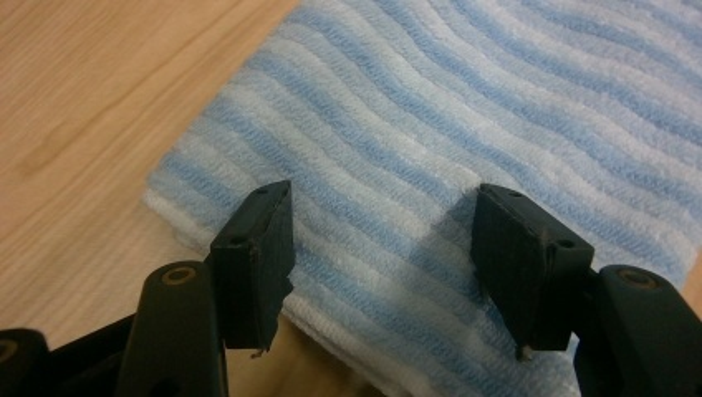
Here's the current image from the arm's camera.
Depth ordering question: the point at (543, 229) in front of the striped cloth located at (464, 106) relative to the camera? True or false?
True.

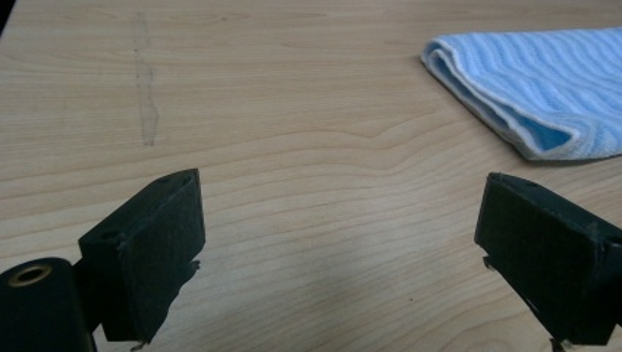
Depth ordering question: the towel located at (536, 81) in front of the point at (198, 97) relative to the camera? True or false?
False.

